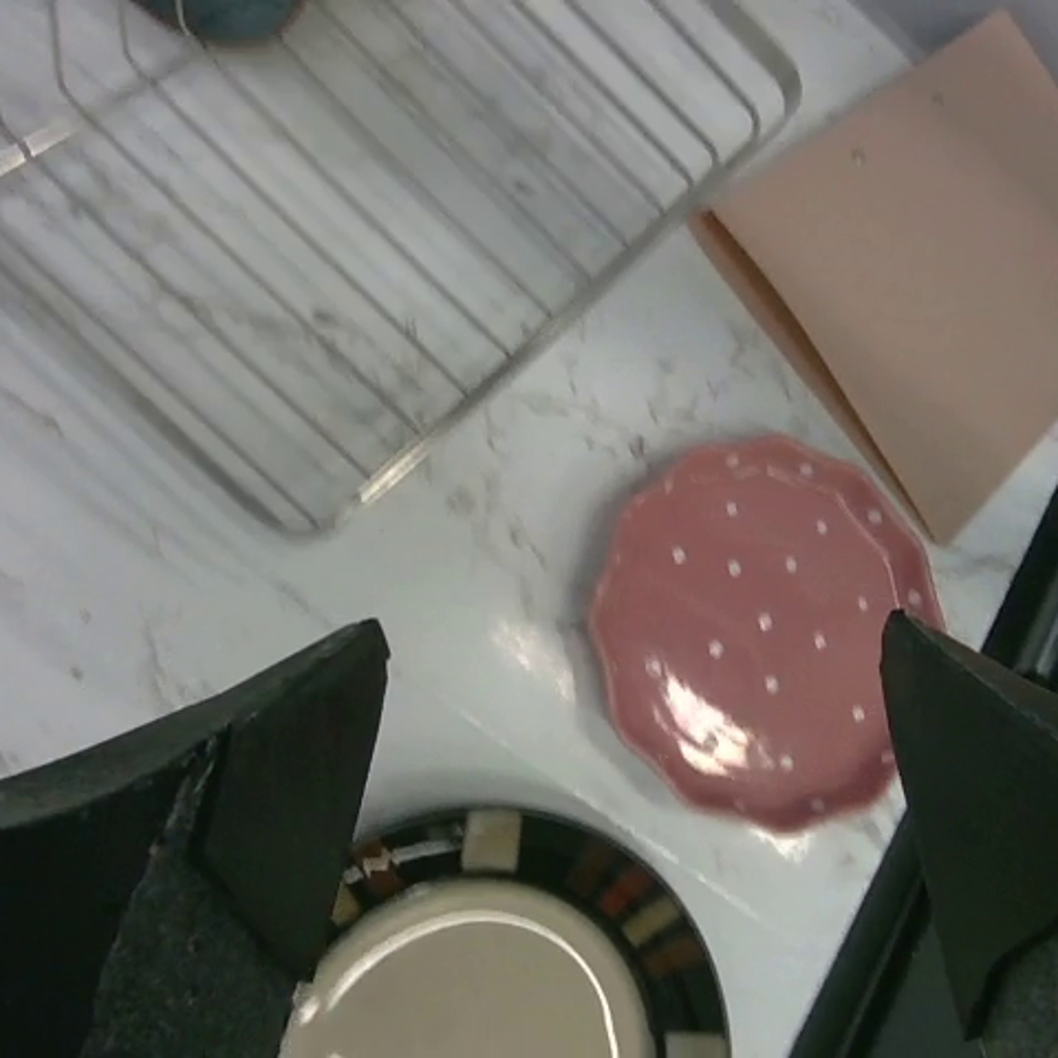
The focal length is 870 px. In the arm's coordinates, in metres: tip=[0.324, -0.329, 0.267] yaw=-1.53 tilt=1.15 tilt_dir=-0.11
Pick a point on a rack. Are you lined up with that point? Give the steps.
Rack: at (300, 243)
Spot straight below the gripper: (450, 708)
Gap right in the picture ~ -0.082 m
Gap up in the picture ~ 0.213 m
Picture right, in the arm's axes = (cos(yaw), sin(yaw)) = (cos(-1.53), sin(-1.53)) = (0.041, -0.999)
Picture up, in the arm's axes = (-sin(yaw), cos(yaw)) = (0.999, 0.041)
Move = gap right * picture right + gap up * picture up = -0.082 * (0.041, -0.999) + 0.213 * (0.999, 0.041) = (0.209, 0.091) m
Target = tip + move = (0.324, -0.329) + (0.209, 0.091) = (0.533, -0.238) m
Length of the move = sqrt(0.209**2 + 0.091**2) = 0.228 m
Lined up (within 0.02 m)? 0.228 >= 0.02, so no
